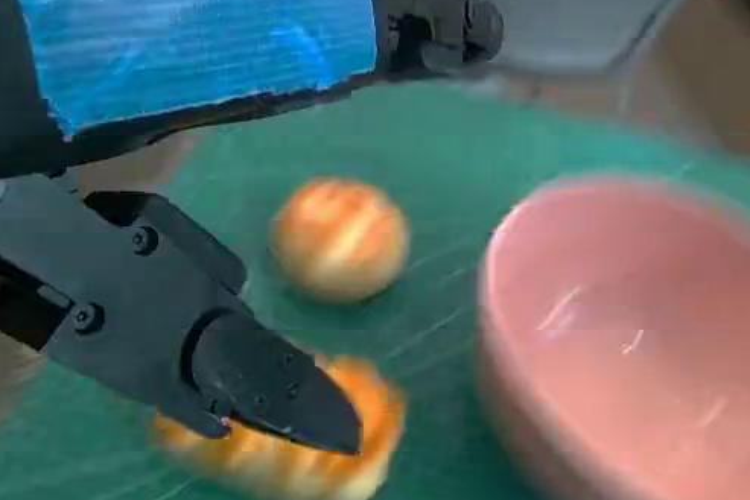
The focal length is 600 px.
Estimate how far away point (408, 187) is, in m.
0.431
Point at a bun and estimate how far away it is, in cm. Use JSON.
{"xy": [340, 239], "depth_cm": 33.0}
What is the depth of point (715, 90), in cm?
191.6
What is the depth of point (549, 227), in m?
0.320
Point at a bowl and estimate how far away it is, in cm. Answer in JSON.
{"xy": [676, 350], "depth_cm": 34.0}
